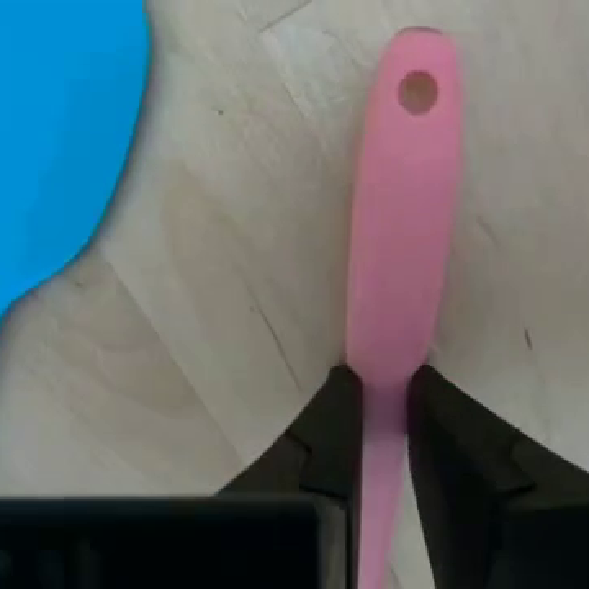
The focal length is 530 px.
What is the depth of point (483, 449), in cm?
6.9
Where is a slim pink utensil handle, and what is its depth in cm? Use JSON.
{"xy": [411, 162], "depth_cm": 7.9}
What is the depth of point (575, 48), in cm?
7.5
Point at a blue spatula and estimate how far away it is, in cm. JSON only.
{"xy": [33, 64], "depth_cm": 7.8}
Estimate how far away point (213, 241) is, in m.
0.081
